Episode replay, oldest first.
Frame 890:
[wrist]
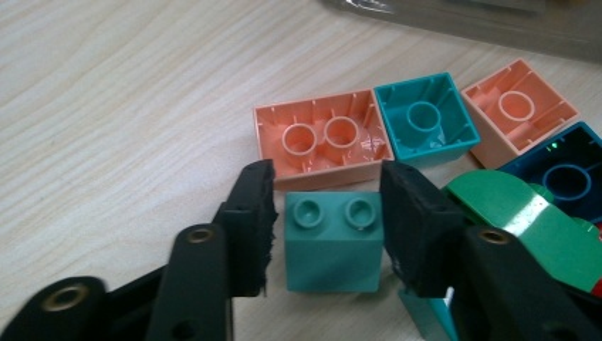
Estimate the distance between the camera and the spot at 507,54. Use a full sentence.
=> The range from the camera to the spot at 507,54 is 151 millimetres.
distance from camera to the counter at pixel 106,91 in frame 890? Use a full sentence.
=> The counter at pixel 106,91 in frame 890 has a depth from the camera of 152 millimetres.
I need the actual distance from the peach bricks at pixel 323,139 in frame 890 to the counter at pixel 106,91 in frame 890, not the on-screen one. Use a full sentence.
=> The actual distance between the peach bricks at pixel 323,139 in frame 890 and the counter at pixel 106,91 in frame 890 is close to 114 millimetres.
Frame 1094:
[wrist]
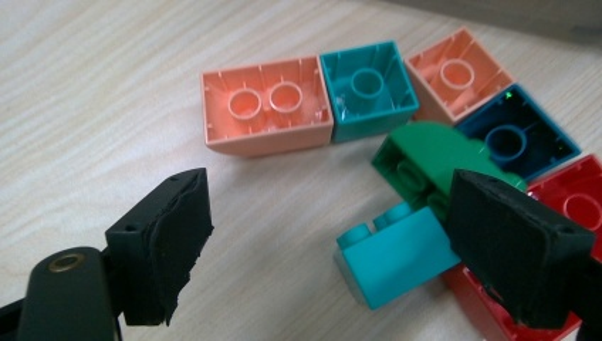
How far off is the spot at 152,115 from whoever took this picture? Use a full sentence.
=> The spot at 152,115 lies at roughly 143 millimetres from the camera.
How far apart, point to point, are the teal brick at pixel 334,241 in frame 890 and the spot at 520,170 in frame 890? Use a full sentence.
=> The distance from the teal brick at pixel 334,241 in frame 890 to the spot at 520,170 in frame 890 is 87 millimetres.
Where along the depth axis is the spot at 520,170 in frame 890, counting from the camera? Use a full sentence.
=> The spot at 520,170 in frame 890 sits 121 millimetres from the camera.
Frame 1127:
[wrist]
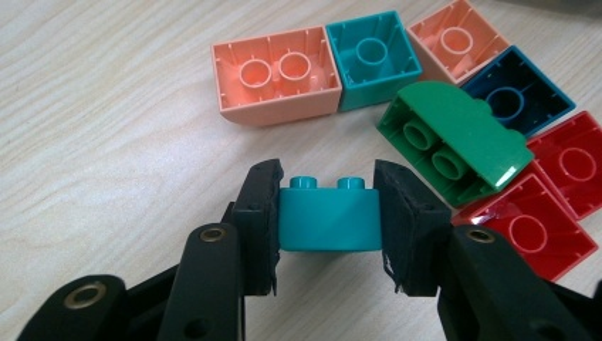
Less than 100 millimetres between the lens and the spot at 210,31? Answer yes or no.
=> No
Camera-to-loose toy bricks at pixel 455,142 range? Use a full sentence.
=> In camera coordinates, the loose toy bricks at pixel 455,142 have a depth of 105 millimetres.
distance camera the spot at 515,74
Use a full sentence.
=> The estimated depth of the spot at 515,74 from the camera is 123 millimetres.
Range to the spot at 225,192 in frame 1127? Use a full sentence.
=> Along the camera's viewing axis, the spot at 225,192 in frame 1127 is 132 millimetres out.
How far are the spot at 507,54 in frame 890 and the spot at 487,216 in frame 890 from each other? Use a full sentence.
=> Measured in 3D, the distance from the spot at 507,54 in frame 890 to the spot at 487,216 in frame 890 is 101 millimetres.
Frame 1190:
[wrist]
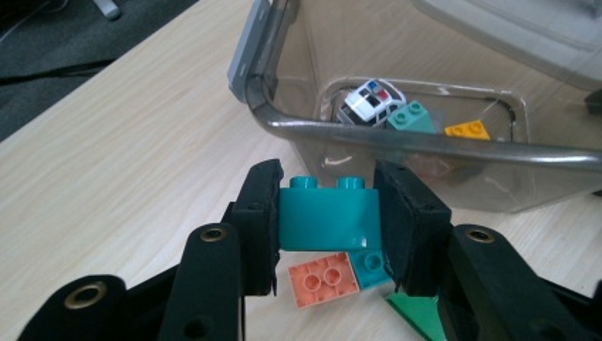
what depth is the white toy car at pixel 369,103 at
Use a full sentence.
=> By my estimate, the white toy car at pixel 369,103 is 269 millimetres from the camera.
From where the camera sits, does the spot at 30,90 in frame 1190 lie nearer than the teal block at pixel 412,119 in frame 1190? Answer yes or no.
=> No
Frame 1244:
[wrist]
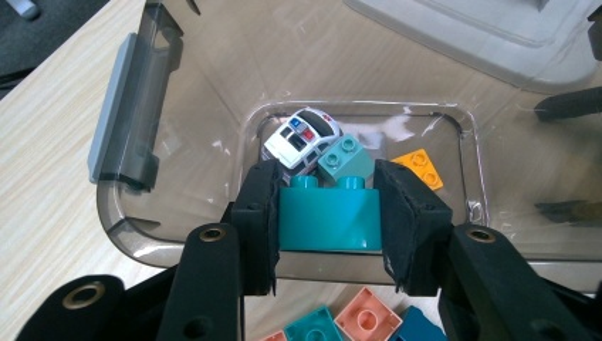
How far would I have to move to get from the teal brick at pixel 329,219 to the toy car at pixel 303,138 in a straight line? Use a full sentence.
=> The direct distance between the teal brick at pixel 329,219 and the toy car at pixel 303,138 works out to 129 millimetres.
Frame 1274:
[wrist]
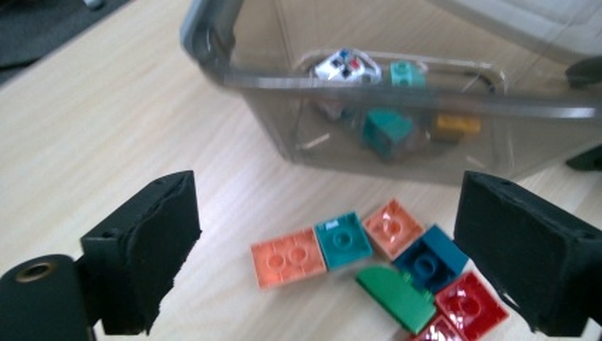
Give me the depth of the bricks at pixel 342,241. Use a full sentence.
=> The bricks at pixel 342,241 have a depth from the camera of 221 millimetres.
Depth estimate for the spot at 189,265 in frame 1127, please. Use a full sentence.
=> The depth at the spot at 189,265 in frame 1127 is 61 millimetres.
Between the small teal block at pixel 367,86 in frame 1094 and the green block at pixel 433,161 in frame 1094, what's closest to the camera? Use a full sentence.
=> Comparing the small teal block at pixel 367,86 in frame 1094 and the green block at pixel 433,161 in frame 1094, the smaller distance from the camera belongs to the green block.
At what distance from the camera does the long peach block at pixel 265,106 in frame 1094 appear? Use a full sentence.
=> In camera coordinates, the long peach block at pixel 265,106 in frame 1094 has a depth of 124 millimetres.
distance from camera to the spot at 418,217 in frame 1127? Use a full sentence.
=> The distance between the lens and the spot at 418,217 in frame 1127 is 72 millimetres.
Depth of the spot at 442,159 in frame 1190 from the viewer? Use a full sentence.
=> The spot at 442,159 in frame 1190 sits 150 millimetres from the camera.
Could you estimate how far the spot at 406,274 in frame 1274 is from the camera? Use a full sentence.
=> The spot at 406,274 in frame 1274 lies at roughly 196 millimetres from the camera.
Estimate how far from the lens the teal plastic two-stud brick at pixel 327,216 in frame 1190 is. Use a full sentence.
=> The teal plastic two-stud brick at pixel 327,216 in frame 1190 is at a depth of 99 millimetres.
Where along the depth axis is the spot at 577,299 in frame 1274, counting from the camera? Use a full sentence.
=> Seen from the camera, the spot at 577,299 in frame 1274 lies at a depth of 62 millimetres.
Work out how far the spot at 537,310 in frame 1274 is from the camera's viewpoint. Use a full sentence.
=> The distance between the lens and the spot at 537,310 in frame 1274 is 67 millimetres.
